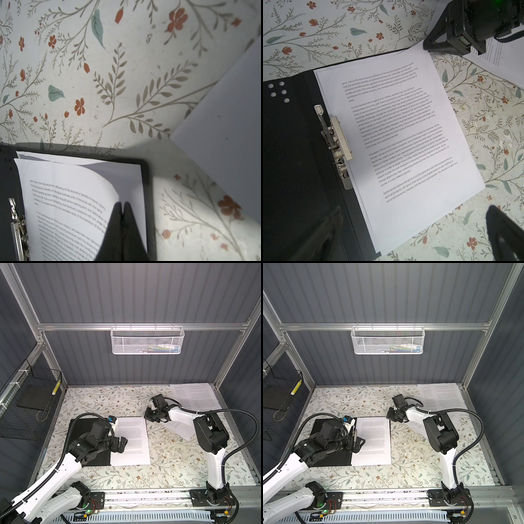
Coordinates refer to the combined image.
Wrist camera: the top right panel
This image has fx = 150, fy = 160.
Depth of point (520, 45) minus depth of point (398, 175) (cm)? Digits only.
=> 10.6
Depth of point (482, 109) minus depth of point (396, 177) (cm)? Digits only.
=> 5.0
How far away from the viewer does point (377, 37) sit (cm)? Digits only.
=> 31.7
Along the viewing direction, how far away is point (520, 60) (cm)? Digits only.
=> 34.7
How far is point (364, 49) from where the picture was taken (cm)? Digits only.
=> 30.7
Measure the straight-line distance from point (398, 175) to point (377, 37). (Unit: cm) Digits only.
=> 26.8
